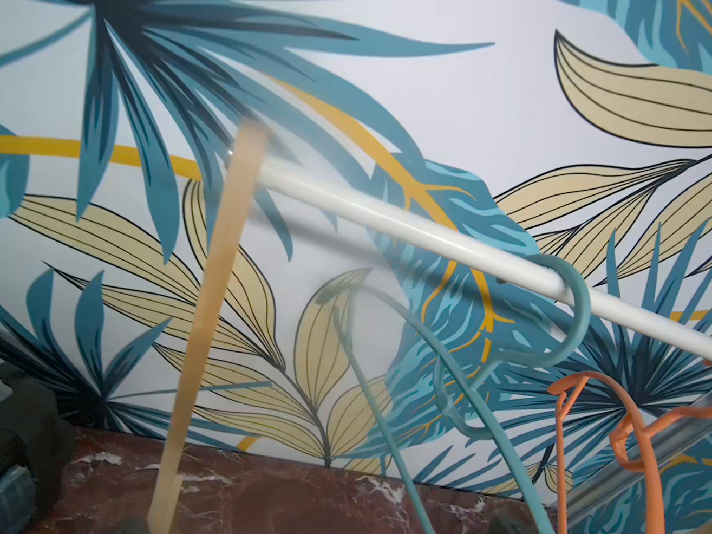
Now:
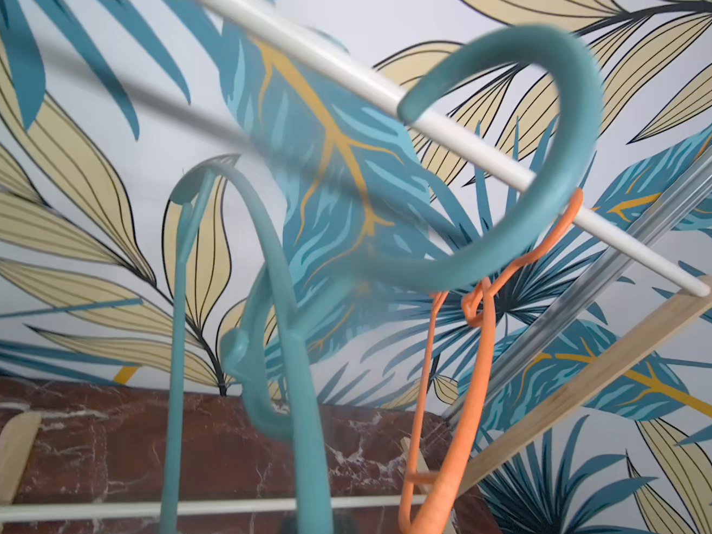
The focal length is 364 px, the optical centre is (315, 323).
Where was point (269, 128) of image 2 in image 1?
[401, 246]
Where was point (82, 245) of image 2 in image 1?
[233, 339]
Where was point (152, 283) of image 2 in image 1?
[282, 370]
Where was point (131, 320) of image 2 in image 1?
[260, 399]
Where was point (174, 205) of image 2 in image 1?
[311, 308]
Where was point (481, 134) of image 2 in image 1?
[616, 239]
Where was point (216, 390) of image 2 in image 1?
[321, 462]
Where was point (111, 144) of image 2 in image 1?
[268, 264]
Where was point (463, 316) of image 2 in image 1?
[584, 408]
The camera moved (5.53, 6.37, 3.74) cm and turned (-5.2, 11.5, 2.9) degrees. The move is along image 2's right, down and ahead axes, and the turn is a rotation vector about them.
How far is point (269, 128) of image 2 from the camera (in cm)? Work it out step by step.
Match in image 1: (401, 246)
Lens distortion: small, but non-square pixels can throw off triangulation
Depth: about 36.2 cm
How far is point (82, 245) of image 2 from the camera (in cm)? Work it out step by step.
Match in image 1: (233, 339)
Lens distortion: small
With the camera's turn undone = (233, 339) rotated by (5.2, -11.5, -2.9) degrees = (152, 312)
Disparity in x = 152 - 82 = 70 px
Pixels from centre = 152 - 315 = -163 px
Depth = (focal length * move right - pixels from centre * move ahead) / disparity = (364 * 5.53 - (-163) * 3.74) / 70 = (2012.92 - (-609.62)) / 70 = 2622.54 / 70 = 37.5 cm
